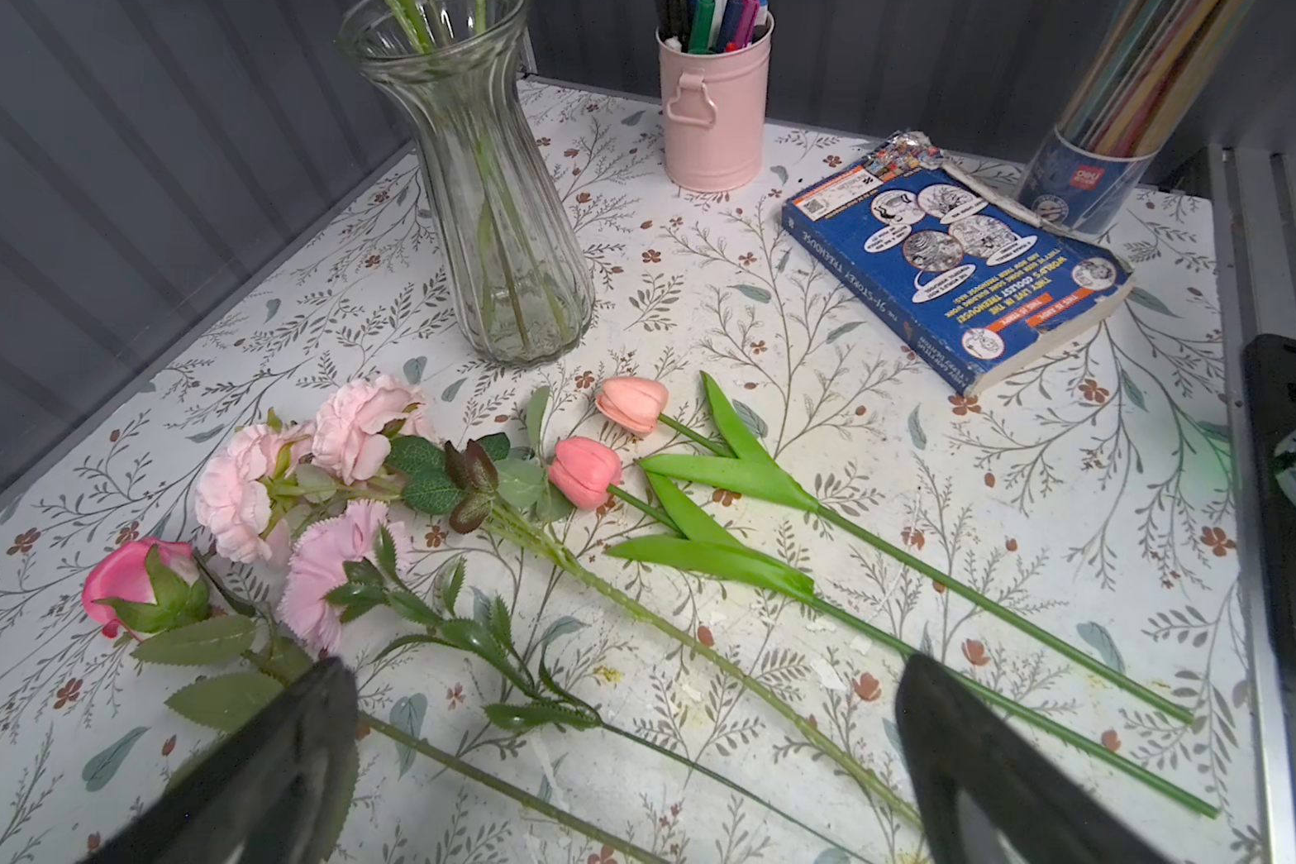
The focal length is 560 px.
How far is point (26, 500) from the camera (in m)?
0.394
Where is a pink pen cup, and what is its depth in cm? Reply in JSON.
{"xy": [711, 87], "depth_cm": 43.2}
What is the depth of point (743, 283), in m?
0.436
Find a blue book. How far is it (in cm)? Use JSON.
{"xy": [986, 290], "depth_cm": 36.9}
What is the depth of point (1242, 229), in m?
0.408
